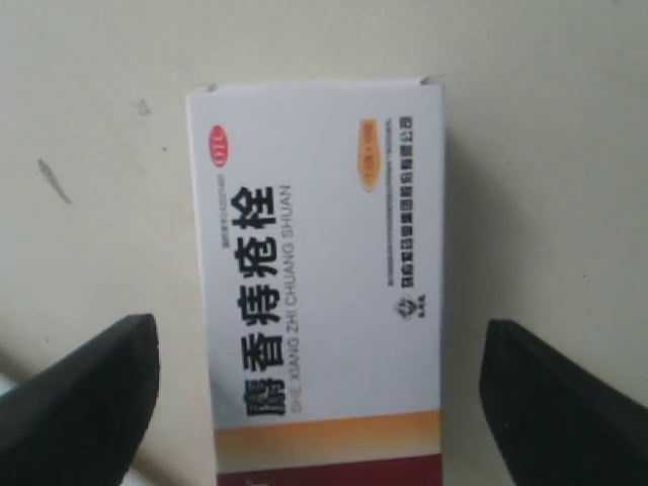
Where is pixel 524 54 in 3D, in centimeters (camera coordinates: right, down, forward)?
(5.8, -4.7, 14.3)

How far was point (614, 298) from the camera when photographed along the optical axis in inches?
6.27

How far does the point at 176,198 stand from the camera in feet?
0.467

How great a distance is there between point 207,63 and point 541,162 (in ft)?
0.330

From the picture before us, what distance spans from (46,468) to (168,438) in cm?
9.1

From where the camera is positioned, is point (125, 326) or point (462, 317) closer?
point (125, 326)

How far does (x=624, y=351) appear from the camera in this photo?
0.163 meters

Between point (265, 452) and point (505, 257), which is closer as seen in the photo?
point (265, 452)

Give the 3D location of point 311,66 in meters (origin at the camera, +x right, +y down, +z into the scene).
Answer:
(-0.003, -0.043, 0.139)

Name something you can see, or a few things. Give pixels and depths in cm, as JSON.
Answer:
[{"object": "box", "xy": [319, 254], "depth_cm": 11.6}]

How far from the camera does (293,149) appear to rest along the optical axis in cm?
11.2

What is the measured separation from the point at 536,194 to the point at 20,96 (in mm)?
148

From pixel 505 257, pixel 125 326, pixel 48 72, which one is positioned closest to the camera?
pixel 125 326

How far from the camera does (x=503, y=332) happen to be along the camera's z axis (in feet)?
0.356

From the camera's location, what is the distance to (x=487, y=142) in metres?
0.147

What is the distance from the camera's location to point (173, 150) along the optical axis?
140 millimetres

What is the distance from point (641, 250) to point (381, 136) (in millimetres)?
101

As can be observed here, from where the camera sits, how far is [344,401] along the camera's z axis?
123 mm
